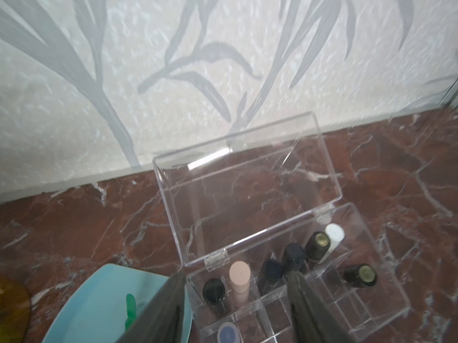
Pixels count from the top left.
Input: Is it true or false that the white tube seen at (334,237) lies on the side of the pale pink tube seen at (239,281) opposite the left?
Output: true
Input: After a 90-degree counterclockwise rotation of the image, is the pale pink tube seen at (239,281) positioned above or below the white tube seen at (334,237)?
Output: below
